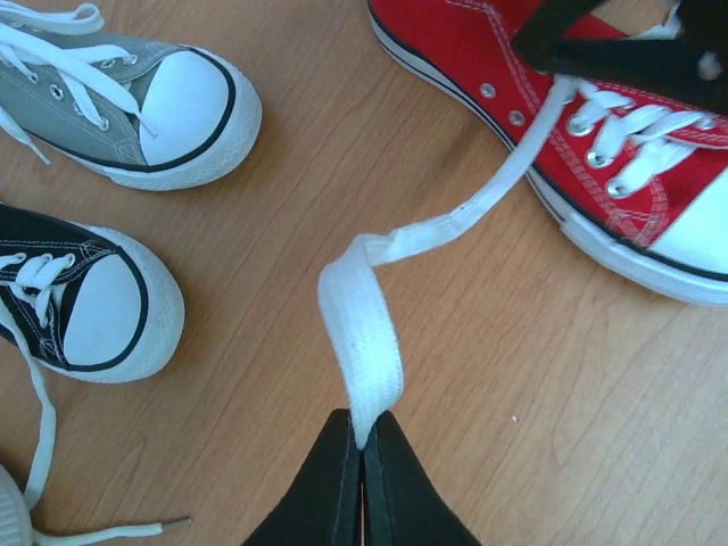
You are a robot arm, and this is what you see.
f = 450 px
**Question:** What's the as-the-crow-flies distance from the red shoe at column 637, row 149 to the spot at column 232, row 47? Roughly is fine.
**Answer:** 10 inches

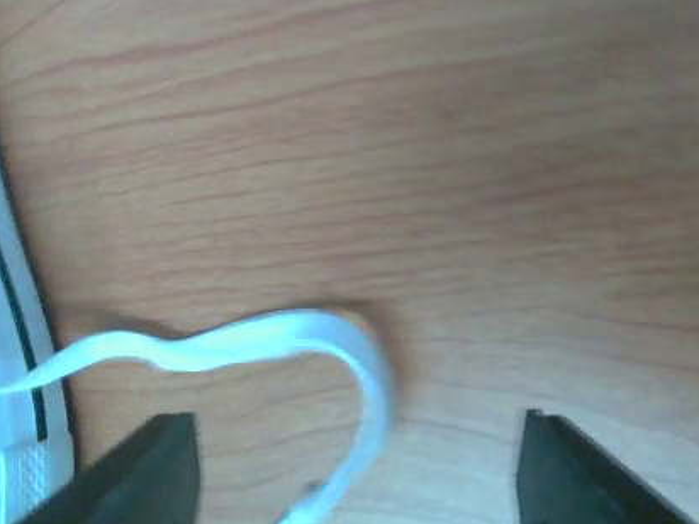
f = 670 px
**Question:** What's the as-the-crow-flies distance from the spot at column 586, row 424 to the spot at column 687, row 55? Roughly is fine.
**Answer:** 3 inches

